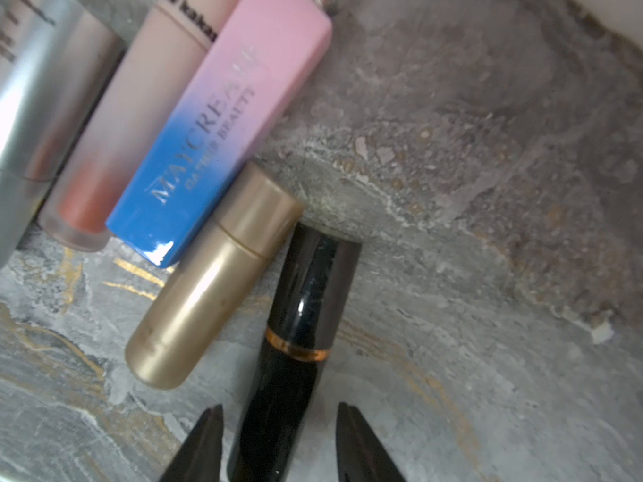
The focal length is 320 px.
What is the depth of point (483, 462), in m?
0.110
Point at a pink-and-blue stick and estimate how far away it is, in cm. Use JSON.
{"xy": [220, 128], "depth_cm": 7.7}
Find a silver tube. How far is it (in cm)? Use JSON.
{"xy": [4, 128], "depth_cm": 8.0}
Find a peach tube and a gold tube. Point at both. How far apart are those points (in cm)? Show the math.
Peach tube: pixel (143, 114), depth ~ 8.0 cm
Gold tube: pixel (210, 281), depth ~ 8.6 cm
Difference across the image ~ 4.3 cm
Depth difference = 8.6 - 8.0 = 0.6 cm
Distance = sqrt(difference across the image**2 + depth difference**2) = sqrt(4.3**2 + 0.6**2) = 4.3 cm
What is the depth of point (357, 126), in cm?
9.3
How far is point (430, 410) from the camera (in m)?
0.107
